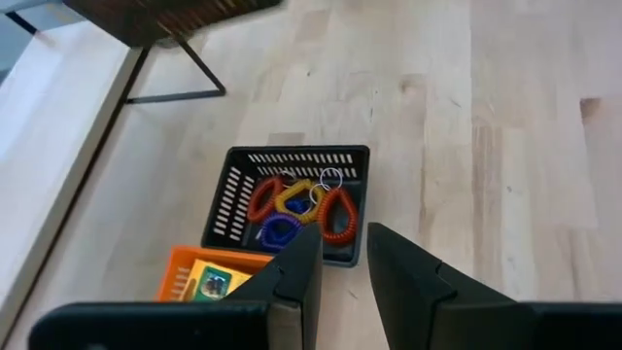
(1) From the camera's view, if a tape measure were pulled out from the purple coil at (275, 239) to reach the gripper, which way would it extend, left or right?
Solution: right
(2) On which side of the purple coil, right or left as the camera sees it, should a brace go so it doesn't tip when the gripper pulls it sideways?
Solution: right
